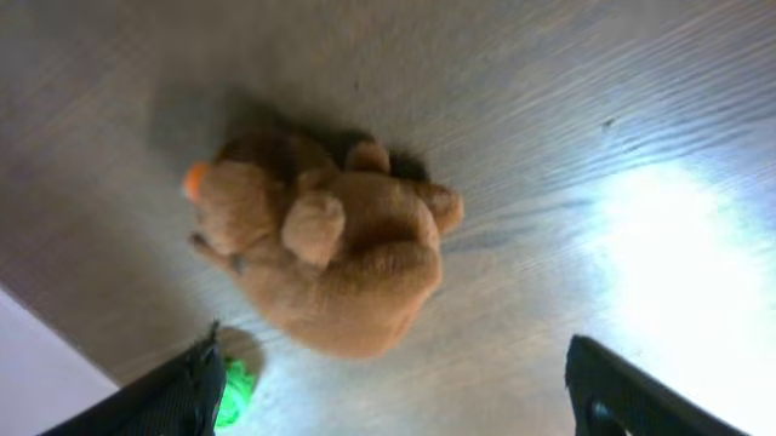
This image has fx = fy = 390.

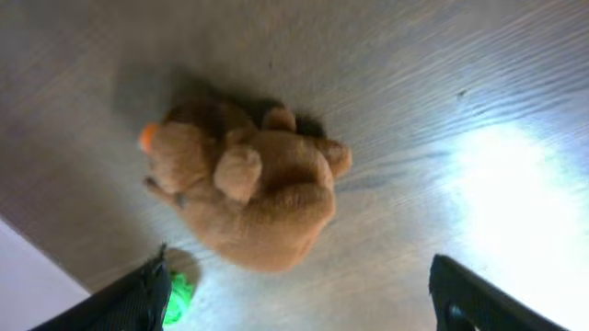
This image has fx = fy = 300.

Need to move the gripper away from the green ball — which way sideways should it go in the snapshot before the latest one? Right
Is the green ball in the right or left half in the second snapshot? Left
